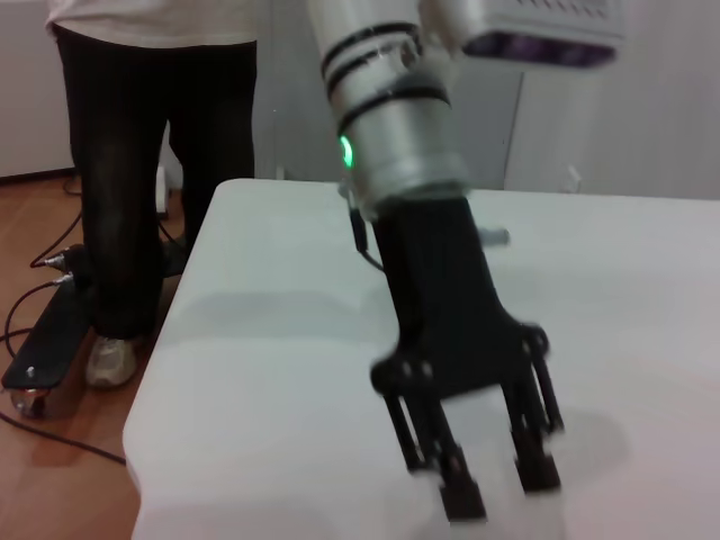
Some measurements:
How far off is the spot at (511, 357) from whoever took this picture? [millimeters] 318 mm or so.
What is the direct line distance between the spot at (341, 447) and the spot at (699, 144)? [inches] 36.6 in
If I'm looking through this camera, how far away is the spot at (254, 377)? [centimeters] About 46.0 cm.
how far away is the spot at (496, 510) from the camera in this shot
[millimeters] Depth: 381 mm.
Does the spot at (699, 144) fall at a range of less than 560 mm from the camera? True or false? False.
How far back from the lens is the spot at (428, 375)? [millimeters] The camera is 306 mm from the spot at (428, 375).
